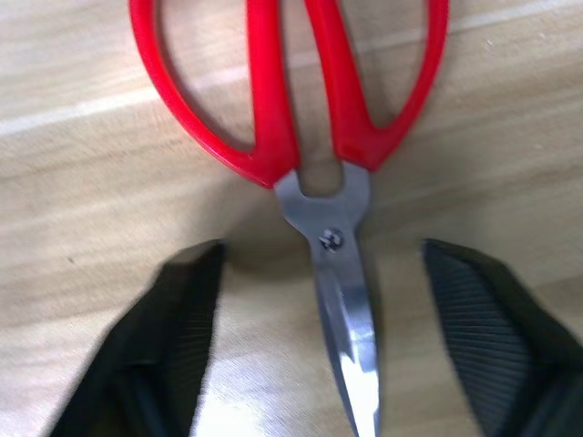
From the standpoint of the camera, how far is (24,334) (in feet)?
0.34

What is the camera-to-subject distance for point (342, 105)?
0.322ft

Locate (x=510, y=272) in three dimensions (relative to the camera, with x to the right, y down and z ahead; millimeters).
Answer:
(48, 11, 78)

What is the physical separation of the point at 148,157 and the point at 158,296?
50mm

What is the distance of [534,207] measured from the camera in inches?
4.13

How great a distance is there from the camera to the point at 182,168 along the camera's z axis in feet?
0.35

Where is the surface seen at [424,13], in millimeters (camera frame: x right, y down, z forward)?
(39, -61, 103)

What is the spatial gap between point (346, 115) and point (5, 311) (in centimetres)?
11.5

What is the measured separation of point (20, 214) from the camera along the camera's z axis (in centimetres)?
10.5

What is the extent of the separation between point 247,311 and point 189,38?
0.267 ft

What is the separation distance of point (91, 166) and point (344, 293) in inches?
3.23

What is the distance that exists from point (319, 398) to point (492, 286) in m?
0.06

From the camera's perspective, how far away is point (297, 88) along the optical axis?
105 millimetres

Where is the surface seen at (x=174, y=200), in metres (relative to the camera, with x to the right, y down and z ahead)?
(-0.034, -0.006, 0.105)

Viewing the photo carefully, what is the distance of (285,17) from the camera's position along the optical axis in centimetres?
10.4

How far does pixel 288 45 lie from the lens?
0.10 m

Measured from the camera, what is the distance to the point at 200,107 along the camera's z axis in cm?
10.4
